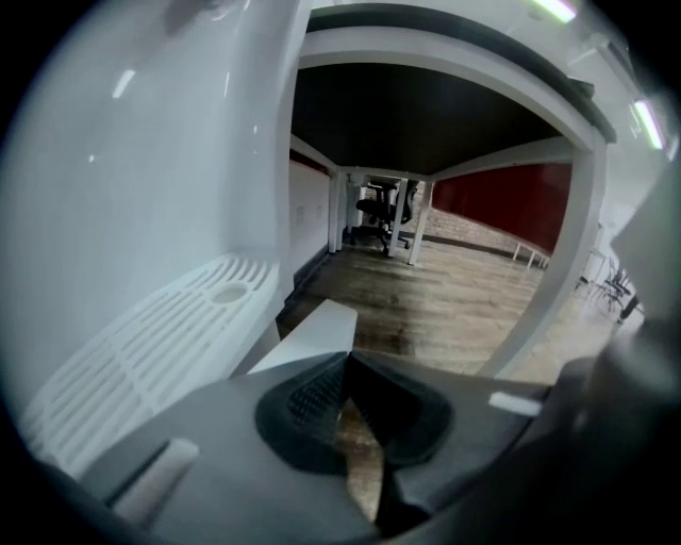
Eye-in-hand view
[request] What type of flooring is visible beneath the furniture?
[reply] The floor has a wood-plank appearance.
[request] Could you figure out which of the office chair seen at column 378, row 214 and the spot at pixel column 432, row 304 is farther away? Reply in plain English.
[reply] The farther one is the office chair seen at column 378, row 214.
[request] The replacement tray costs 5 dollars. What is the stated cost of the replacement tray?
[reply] 5 dollars
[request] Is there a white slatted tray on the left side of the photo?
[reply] Yes, a white slatted tray is visible on the left side.
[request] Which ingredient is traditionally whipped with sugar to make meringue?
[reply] Egg whites
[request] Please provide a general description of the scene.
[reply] The photo shows an indoor, office-like space viewed through a wide-angle lens, with dark gripper fingers in the foreground. A glossy white object with a slatted tray stands on the left, beside a table with a white frame and a dark underside. Beyond the table, there are a dark red panel, a brick wall and a black chair on a wood-look floor.
